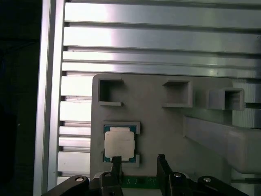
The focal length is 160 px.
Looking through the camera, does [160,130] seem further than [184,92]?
Yes

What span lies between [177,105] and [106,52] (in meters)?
0.140

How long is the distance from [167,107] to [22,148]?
119.9cm

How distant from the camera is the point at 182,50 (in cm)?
25.9

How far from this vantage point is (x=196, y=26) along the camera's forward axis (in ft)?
0.853

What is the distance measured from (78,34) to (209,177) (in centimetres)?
25.9

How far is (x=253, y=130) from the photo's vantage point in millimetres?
117

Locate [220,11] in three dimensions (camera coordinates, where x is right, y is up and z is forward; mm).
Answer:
(147, 144, 260)

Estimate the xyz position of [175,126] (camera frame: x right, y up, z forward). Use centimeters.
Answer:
(7.1, -4.1, 25.0)

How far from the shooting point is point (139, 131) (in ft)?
0.779

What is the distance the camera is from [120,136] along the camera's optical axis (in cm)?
23.5

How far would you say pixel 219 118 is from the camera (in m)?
0.251

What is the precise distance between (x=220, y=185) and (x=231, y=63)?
0.728ft

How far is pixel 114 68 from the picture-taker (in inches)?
10.21

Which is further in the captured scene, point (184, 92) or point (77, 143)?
point (77, 143)

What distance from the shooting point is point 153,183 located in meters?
0.233

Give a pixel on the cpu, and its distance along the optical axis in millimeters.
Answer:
(119,143), 234 millimeters
